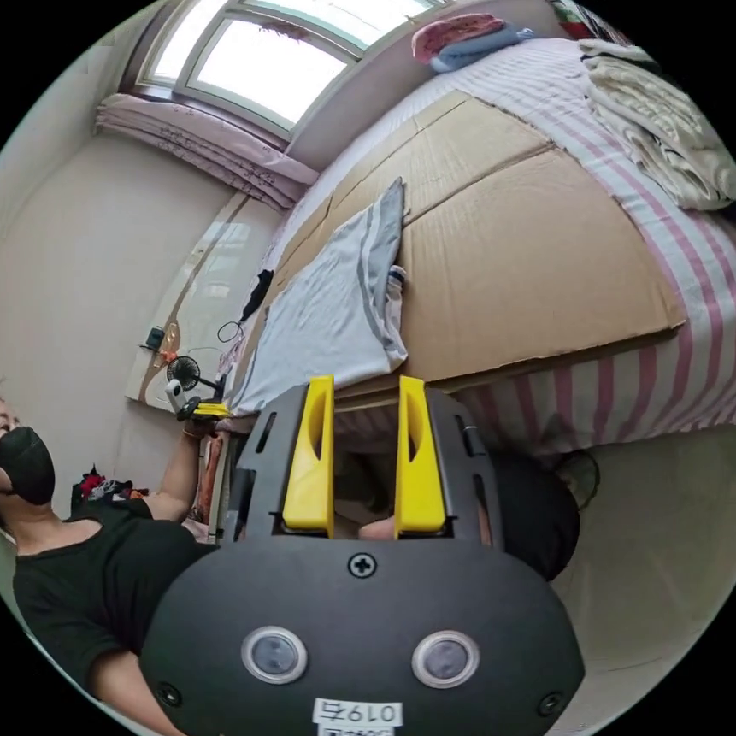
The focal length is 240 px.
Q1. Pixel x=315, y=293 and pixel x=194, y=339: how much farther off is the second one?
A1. The difference in camera distance, pixel x=194, y=339 minus pixel x=315, y=293, is 35.5 inches.

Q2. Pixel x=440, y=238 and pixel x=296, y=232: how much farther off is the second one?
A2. The difference in camera distance, pixel x=296, y=232 minus pixel x=440, y=238, is 34.9 inches.

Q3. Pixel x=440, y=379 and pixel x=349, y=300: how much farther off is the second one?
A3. The difference in camera distance, pixel x=349, y=300 minus pixel x=440, y=379, is 5.9 inches.

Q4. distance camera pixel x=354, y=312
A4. From the lens, pixel x=354, y=312 is about 12.6 inches away.

